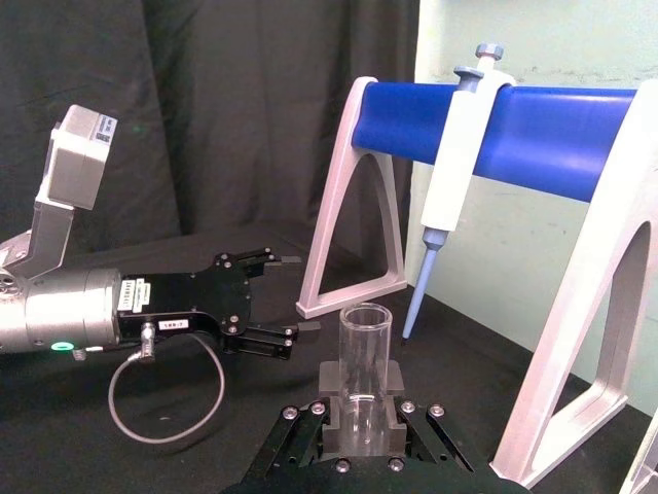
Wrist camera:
Operator: How far is the point at 342,259 from me, looking through this camera?
Robot: 65.1 cm or so.
Operator: Length of the straight line joining the point at 256,74 and the point at 620,414?
Robot: Just about 68.0 cm.
Operator: I'd like the distance from the camera to the point at 598,210.
Robot: Its depth is about 23.7 cm.
Operator: What's the distance from my viewpoint to the point at 32,82?
Robot: Its depth is about 54.0 cm.
Operator: I need to know which is nearer the camera, the point at 430,219 or the point at 620,414.
Robot: The closer one is the point at 430,219.
Operator: Tell which is farther away: the point at 256,74 or the point at 210,281.
Robot: That's the point at 256,74.
